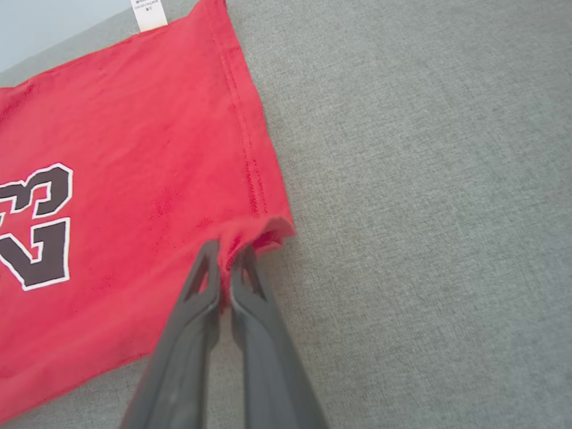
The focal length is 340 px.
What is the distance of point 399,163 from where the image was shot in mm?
193

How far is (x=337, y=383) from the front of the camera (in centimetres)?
15.0

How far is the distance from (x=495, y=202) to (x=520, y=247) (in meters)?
0.024

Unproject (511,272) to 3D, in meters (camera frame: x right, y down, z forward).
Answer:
(0.101, 0.026, 0.162)

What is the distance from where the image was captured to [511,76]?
21.0 centimetres

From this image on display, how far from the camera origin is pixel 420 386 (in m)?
0.146

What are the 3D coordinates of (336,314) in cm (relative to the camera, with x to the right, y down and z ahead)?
(2.4, 4.8, 16.4)

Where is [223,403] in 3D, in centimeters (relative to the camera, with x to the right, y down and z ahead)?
(-2.8, 8.6, 14.4)

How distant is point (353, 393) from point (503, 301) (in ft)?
0.254

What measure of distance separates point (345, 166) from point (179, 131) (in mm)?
115

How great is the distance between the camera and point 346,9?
0.265m

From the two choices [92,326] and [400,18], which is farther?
[400,18]

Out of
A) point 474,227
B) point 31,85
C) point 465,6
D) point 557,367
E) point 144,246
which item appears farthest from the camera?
point 31,85

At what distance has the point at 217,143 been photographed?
0.216 m

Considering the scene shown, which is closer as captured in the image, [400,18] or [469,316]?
[469,316]

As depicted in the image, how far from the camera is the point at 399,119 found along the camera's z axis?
205 millimetres

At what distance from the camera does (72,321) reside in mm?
180

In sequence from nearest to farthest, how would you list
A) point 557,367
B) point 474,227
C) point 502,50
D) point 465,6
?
1. point 557,367
2. point 474,227
3. point 502,50
4. point 465,6

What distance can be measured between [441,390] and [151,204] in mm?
181

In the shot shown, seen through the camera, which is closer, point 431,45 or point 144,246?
point 144,246

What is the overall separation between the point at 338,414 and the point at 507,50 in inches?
8.94

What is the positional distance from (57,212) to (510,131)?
27.6 centimetres

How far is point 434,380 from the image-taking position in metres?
0.146
